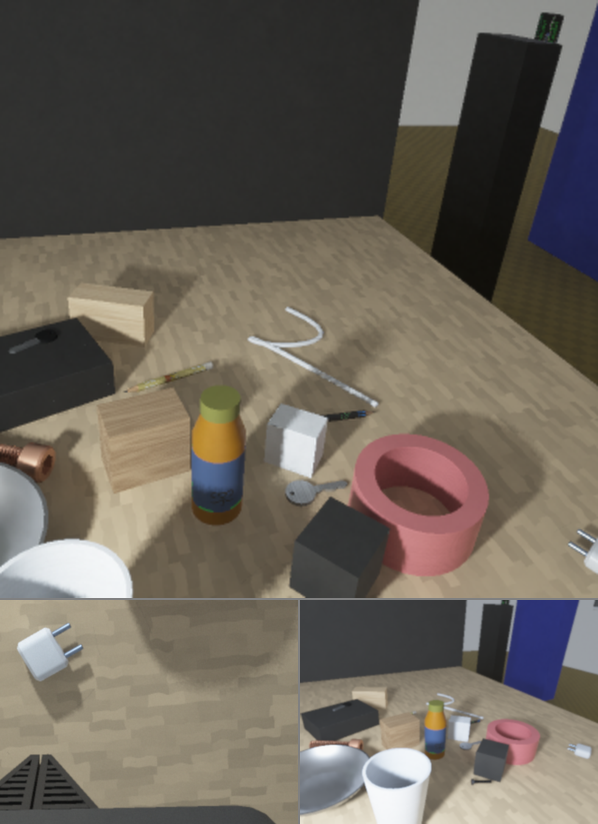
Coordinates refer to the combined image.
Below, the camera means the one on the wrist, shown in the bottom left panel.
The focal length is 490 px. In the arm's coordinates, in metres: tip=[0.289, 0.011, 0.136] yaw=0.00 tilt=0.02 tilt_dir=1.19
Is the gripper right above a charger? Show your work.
Charger: at (45, 652)
Going straight down, the gripper lands at: (53, 648)
Gap right in the picture ≈ -0.007 m
Gap up in the picture ≈ -0.003 m
Picture right, in the arm's axes = (cos(yaw), sin(yaw)) = (cos(0.00), sin(0.00)) = (1.000, 0.000)
Picture up, in the arm's axes = (-sin(yaw), cos(yaw)) = (0.000, 1.000)
Move = gap right · picture right + gap up · picture up = -0.007 · (1.000, 0.000) + (-0.003) · (0.000, 1.000) = (-0.007, -0.003) m
Goal = tip + move = (0.289, 0.011) + (-0.007, -0.003) = (0.282, 0.008) m
Distance to move = √((-0.007)² + (-0.003)²) = 0.008 m
Lined up (within 0.02 m)? 0.008 < 0.02, so yes
